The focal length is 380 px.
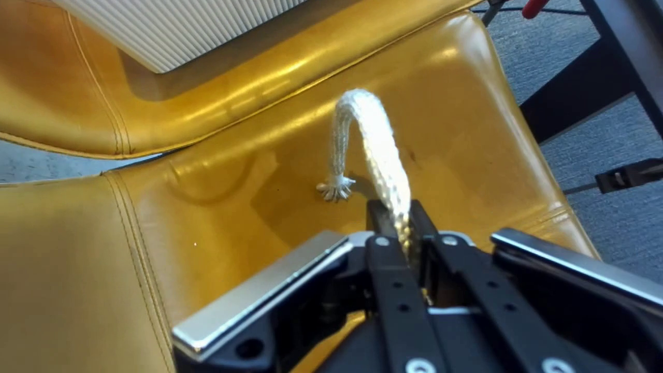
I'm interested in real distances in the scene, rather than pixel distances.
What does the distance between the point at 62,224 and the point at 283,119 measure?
0.208 metres

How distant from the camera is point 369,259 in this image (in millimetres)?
116

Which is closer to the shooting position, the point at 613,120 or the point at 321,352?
the point at 321,352

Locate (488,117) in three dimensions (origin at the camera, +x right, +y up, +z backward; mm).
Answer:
(157, 69, -379)

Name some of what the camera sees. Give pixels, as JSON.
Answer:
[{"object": "white rope", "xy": [380, 145]}]

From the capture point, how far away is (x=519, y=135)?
1.243 ft

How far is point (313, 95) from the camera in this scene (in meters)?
0.389

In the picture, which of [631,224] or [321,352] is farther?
[631,224]

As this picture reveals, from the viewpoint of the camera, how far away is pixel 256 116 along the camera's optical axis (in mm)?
390

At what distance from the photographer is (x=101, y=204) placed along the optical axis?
33.6 cm

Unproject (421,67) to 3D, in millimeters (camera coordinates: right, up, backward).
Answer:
(92, 121, -386)

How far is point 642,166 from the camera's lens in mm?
380

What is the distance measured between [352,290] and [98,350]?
10.41 inches

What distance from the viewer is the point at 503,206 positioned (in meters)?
0.367

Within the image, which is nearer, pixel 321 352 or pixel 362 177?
pixel 321 352

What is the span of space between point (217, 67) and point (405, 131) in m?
0.207

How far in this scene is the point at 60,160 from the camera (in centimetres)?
65.6
